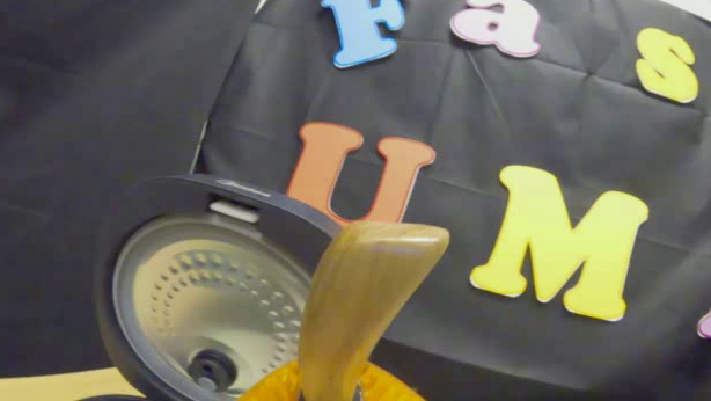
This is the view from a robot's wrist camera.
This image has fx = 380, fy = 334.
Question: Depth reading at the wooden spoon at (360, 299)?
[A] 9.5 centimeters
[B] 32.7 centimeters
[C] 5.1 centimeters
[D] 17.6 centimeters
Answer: A

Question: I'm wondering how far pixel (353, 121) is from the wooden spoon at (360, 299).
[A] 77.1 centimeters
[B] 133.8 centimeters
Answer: A

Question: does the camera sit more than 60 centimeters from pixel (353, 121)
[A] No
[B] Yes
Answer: B

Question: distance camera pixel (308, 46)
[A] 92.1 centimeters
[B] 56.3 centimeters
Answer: A

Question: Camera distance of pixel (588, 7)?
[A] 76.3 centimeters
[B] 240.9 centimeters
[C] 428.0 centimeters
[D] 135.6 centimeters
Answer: A

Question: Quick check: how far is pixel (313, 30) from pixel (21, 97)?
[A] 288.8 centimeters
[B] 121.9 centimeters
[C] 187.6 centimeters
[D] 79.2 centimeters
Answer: D

